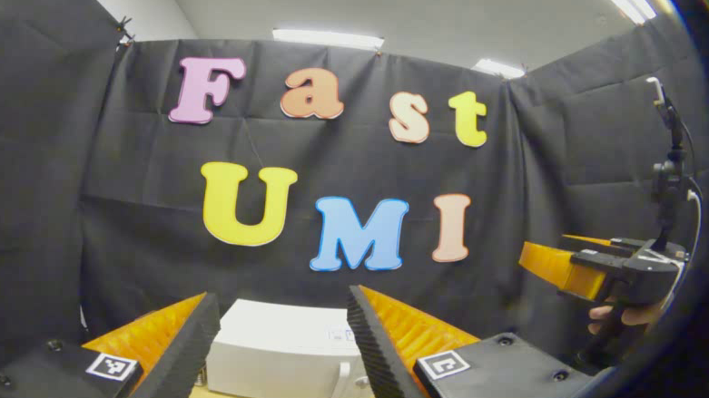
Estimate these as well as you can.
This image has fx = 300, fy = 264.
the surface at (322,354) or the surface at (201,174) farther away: the surface at (201,174)
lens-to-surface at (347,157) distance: 1.153 m
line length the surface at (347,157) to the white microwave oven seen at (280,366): 0.882 m
